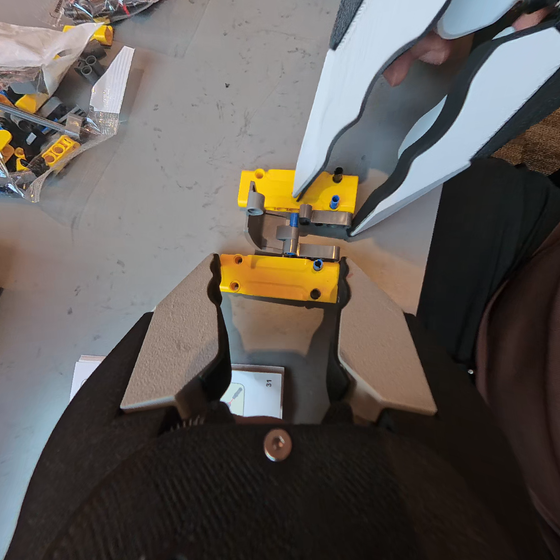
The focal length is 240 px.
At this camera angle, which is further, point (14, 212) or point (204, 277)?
point (14, 212)

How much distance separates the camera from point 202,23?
0.579 feet

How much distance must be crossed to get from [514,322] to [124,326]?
1.053ft

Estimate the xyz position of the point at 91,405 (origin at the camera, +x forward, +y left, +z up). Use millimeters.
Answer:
(60, 48, -32)

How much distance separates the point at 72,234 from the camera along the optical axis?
0.16 m

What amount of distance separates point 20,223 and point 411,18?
0.782 ft

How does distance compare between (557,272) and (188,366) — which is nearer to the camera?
(188,366)

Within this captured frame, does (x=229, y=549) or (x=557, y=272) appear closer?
(x=229, y=549)

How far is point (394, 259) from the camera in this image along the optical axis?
6.01 inches

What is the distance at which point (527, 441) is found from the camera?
0.20 metres

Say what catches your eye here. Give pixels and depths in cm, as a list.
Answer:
- instruction booklet (261, 391): 14.0 cm
- grey table (166, 181): 16.1 cm

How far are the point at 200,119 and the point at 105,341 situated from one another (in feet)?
0.53

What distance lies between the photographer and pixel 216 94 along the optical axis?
16.9cm

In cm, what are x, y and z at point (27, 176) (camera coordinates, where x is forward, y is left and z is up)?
(15.3, 16.3, 6.7)

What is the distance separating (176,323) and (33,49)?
0.662 ft

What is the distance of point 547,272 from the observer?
214 millimetres

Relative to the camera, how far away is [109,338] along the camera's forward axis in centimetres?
14.8

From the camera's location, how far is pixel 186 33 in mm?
176
